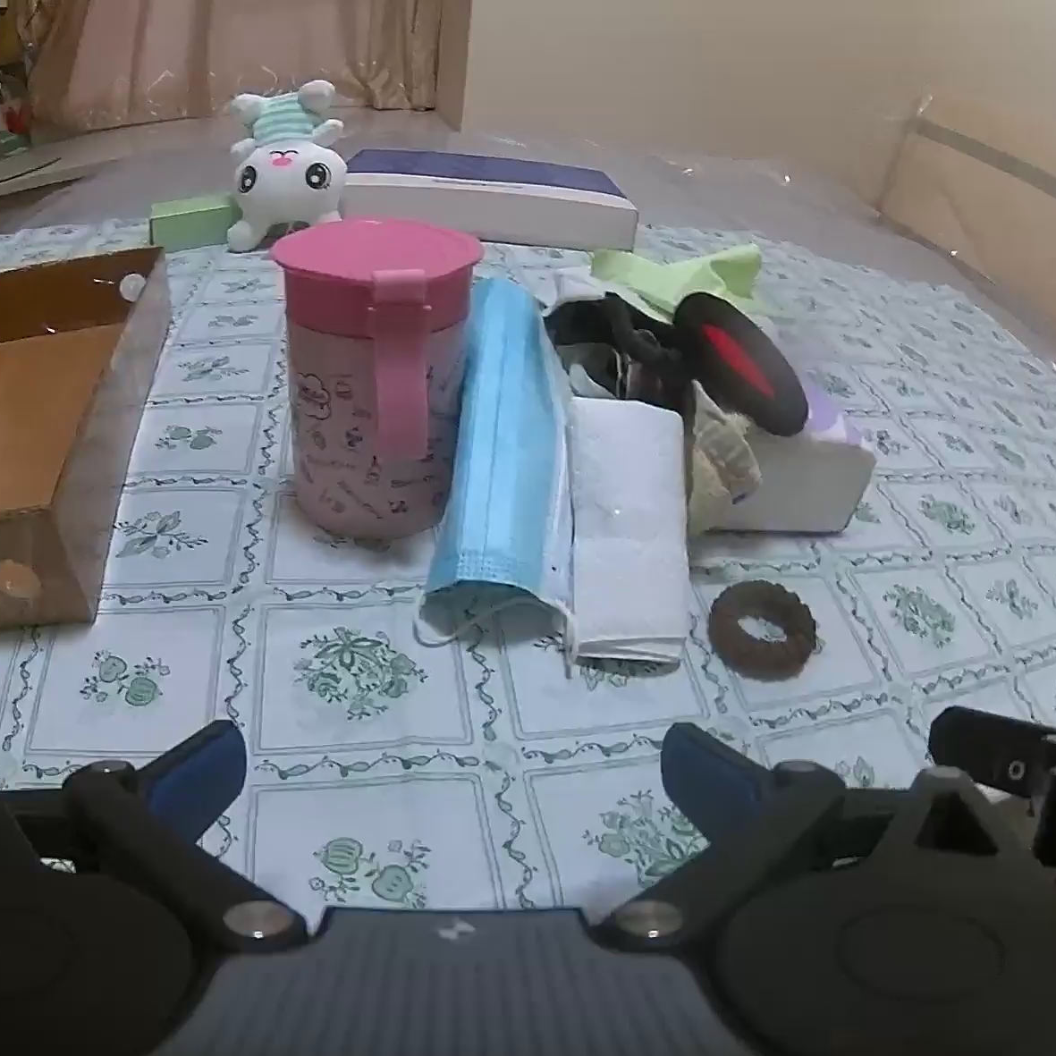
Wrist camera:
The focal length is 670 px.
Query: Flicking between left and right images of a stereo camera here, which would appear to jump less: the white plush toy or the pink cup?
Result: The white plush toy
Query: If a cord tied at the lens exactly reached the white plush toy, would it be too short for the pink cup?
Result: No
